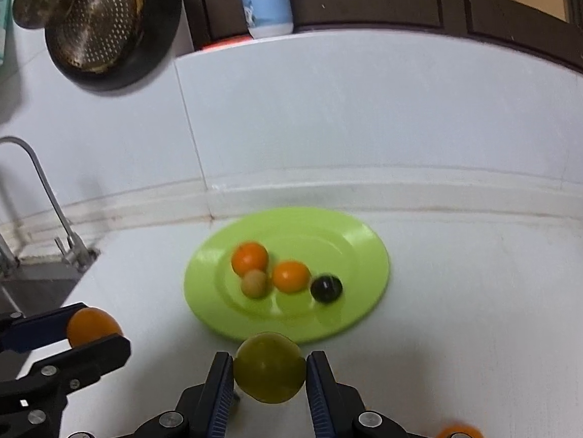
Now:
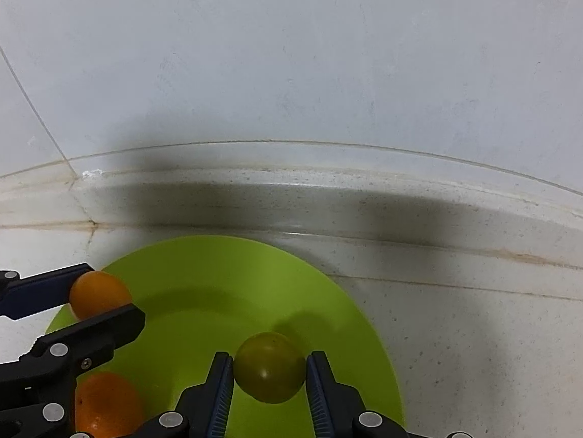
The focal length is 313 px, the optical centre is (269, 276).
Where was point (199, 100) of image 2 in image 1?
[284, 149]
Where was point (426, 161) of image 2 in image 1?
[375, 168]
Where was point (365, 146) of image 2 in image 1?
[349, 166]
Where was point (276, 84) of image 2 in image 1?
[314, 142]
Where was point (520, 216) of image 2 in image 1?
[425, 184]
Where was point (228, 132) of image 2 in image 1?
[294, 164]
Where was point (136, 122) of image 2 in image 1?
[252, 158]
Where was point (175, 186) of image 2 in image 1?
[268, 189]
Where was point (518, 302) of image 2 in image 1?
[438, 224]
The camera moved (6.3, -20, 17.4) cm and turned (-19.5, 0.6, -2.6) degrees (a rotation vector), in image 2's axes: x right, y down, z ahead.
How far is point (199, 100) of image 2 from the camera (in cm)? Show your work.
Match in image 1: (284, 149)
Lens distortion: too large to triangulate
Depth ≈ 14.4 cm
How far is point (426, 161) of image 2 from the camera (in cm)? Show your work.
Match in image 1: (375, 168)
Lens distortion: too large to triangulate
Depth ≈ 15.0 cm
